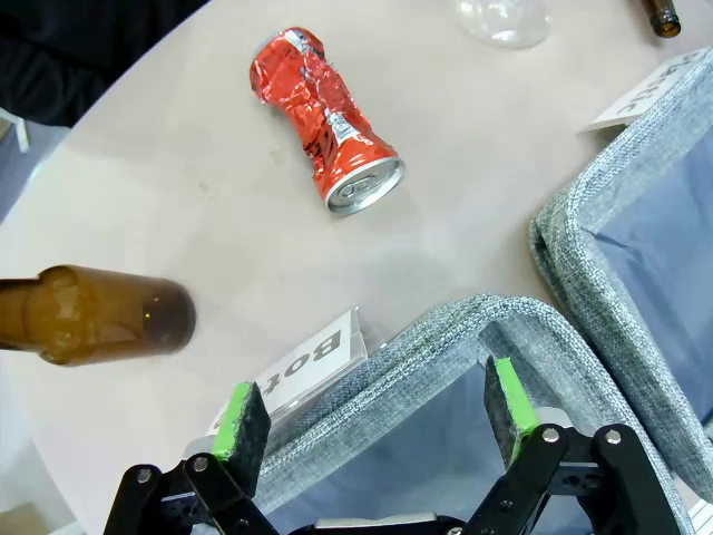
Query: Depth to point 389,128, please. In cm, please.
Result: 26.0 centimeters
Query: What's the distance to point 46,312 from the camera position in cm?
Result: 14.7 centimeters
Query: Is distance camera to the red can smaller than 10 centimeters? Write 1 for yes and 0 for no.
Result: 0
